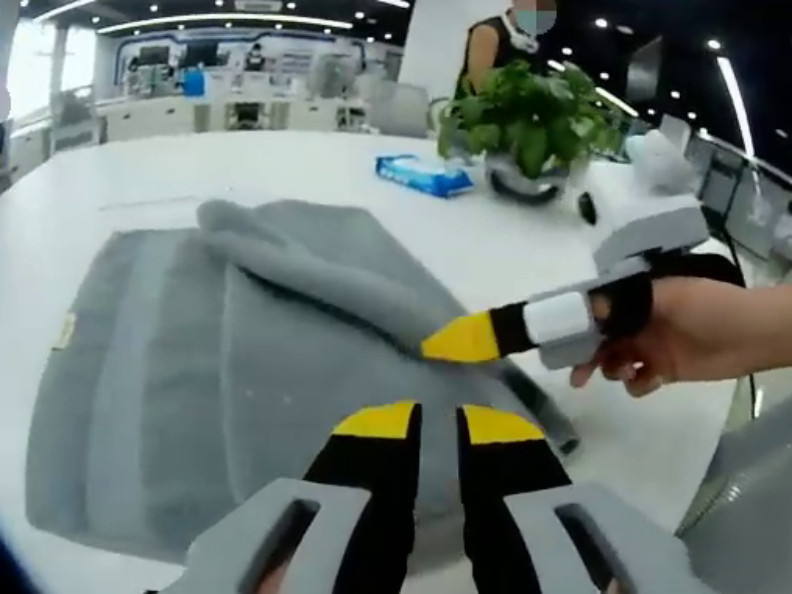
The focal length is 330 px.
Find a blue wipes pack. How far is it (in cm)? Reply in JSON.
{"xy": [424, 175], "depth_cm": 56.5}
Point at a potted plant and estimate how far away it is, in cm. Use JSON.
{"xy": [537, 123], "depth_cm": 53.0}
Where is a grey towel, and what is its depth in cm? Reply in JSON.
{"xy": [233, 357], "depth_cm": 17.0}
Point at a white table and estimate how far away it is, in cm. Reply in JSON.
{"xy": [311, 162], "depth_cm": 60.8}
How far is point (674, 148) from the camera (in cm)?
14.2
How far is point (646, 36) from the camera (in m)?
2.926
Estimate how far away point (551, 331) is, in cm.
14.3
